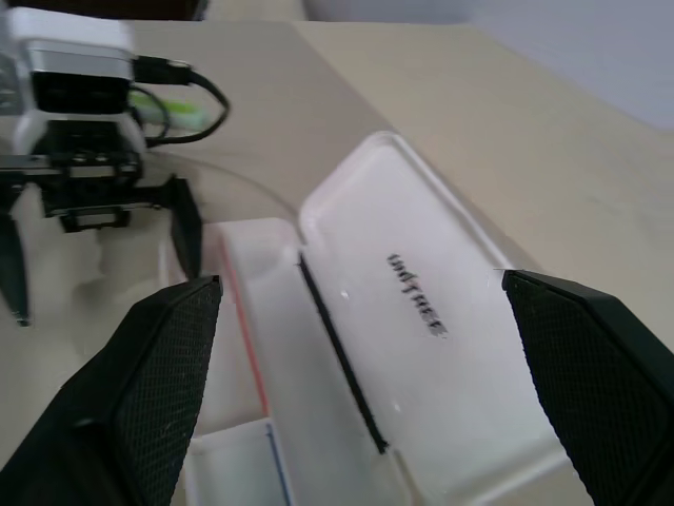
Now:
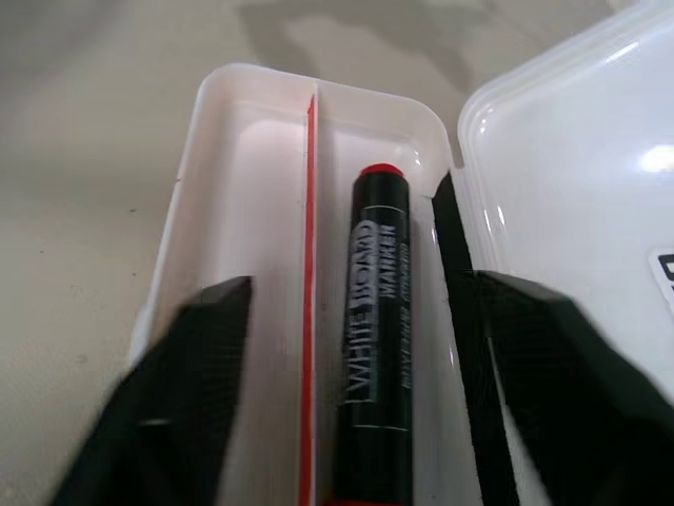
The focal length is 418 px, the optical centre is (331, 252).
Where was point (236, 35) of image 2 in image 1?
hidden
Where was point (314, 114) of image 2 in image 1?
[231, 246]
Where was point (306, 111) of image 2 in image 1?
[226, 244]
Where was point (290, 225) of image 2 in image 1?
[235, 312]
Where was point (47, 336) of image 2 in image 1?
hidden
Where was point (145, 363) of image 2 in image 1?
on the gripper
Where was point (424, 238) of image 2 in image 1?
[313, 297]
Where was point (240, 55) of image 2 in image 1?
hidden
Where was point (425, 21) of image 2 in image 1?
[284, 163]
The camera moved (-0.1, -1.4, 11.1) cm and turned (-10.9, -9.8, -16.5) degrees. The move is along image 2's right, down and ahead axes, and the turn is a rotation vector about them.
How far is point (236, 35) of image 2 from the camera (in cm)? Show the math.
In image 1: hidden, so can't triangulate
Depth ~ 19.6 cm
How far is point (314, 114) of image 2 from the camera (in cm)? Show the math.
In image 1: (231, 246)
Lens distortion: small
With the camera's turn undone = (231, 246) rotated by (10.9, 9.8, 16.5) degrees = (319, 149)
Shift in y = 149 - 114 = 35 px
Pixels from centre = 149 - 252 = -103 px
Depth = (focal length * move down - pixels from centre * move ahead) / shift = (418 * (-1.4) - (-103) * 11.1) / 35 = (-585.2 - (-1143.3)) / 35 = 558.1 / 35 = 15.9 cm
